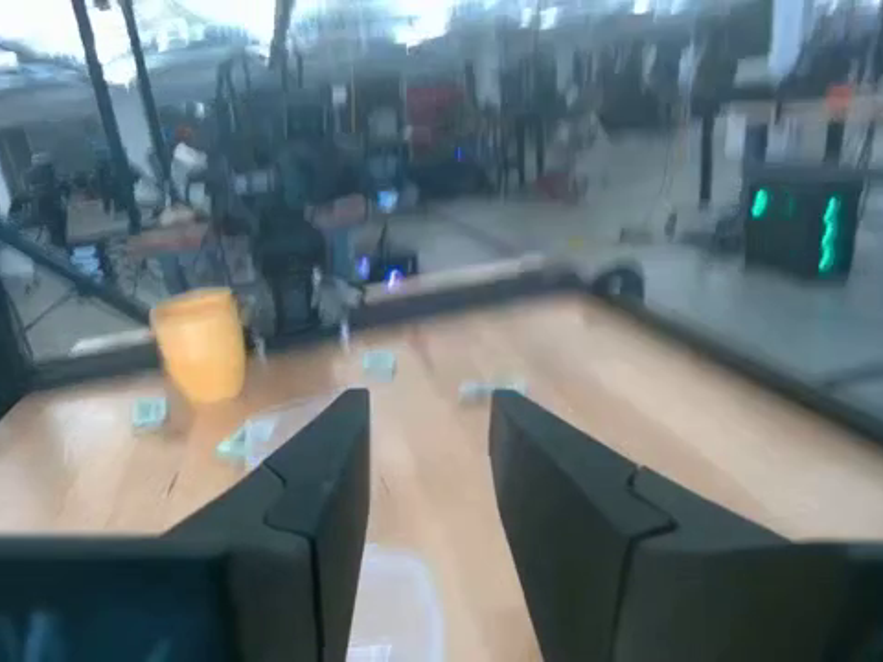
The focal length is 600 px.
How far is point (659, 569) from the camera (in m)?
0.056
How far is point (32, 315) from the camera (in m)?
0.753
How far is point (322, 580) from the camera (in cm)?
6.1
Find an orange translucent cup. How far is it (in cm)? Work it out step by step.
Location: (195, 319)
Endpoints: (188, 293), (215, 400)
Span in the image = sqrt((215 - 188)^2 + (400 - 293)^2) = 110 px
Real span: about 11.4 cm
Depth = focal length * real span / span in the image = 600 * 11.4 / 110 = 62.2 cm
